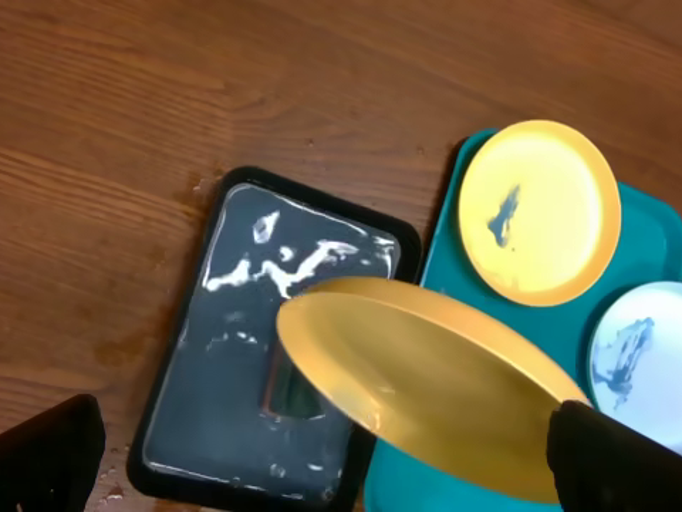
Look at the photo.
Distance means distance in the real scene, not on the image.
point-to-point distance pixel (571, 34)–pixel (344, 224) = 36 cm
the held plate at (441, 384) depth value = 27 cm
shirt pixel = not in this picture
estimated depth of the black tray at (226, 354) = 40 cm
